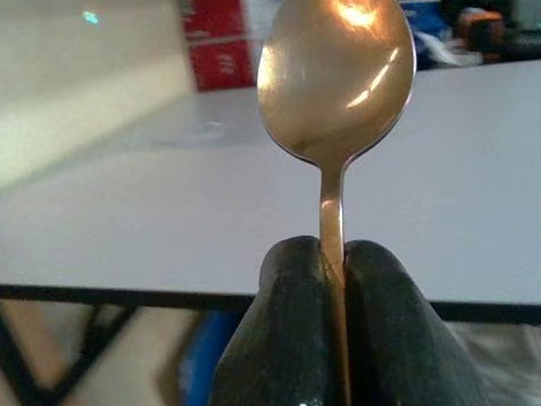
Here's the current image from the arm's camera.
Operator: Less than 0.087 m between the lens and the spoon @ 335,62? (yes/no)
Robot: no
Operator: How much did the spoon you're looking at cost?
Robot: I can't tell that from the photo.
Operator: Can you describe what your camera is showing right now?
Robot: My dark gripper fingers are holding a shiny metal spoon upright in front of a white table with a black edge, with blurry red, blue and orange items in the background.
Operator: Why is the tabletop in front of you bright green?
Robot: It isn't green; it's white.
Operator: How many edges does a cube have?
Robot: 12 edges
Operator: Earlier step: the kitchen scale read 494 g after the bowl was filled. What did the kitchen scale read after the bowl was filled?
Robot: 494 g
